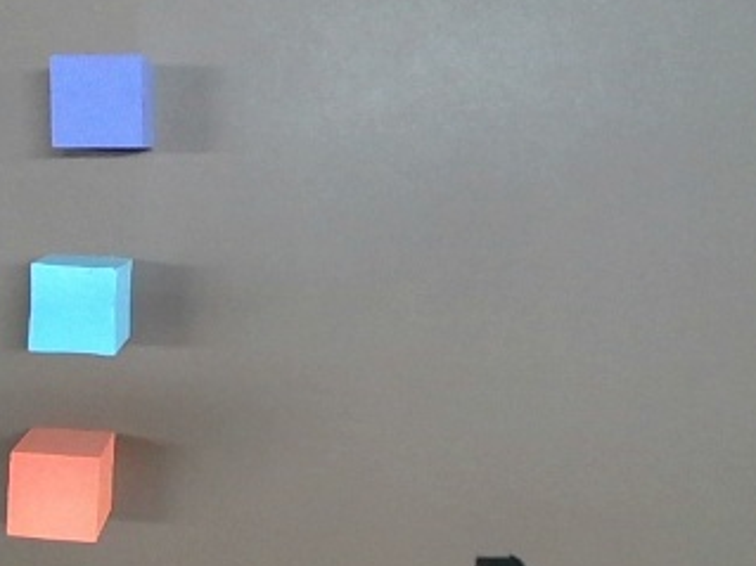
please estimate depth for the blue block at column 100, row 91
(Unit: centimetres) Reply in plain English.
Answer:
Measured from the camera, the blue block at column 100, row 91 is 59.5 cm away.
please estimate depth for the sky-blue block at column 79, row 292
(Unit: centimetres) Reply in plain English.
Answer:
Measured from the camera, the sky-blue block at column 79, row 292 is 60.2 cm away.
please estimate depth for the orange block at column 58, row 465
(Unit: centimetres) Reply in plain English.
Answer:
Measured from the camera, the orange block at column 58, row 465 is 62.2 cm away.
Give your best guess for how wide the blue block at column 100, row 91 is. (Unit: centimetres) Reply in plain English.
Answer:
Width-wise, the blue block at column 100, row 91 comes in at 6.6 cm.
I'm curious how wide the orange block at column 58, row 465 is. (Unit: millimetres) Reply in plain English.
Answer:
From the image, the width of the orange block at column 58, row 465 is estimated at 69 mm.
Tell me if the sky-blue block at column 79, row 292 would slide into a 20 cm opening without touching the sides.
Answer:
yes
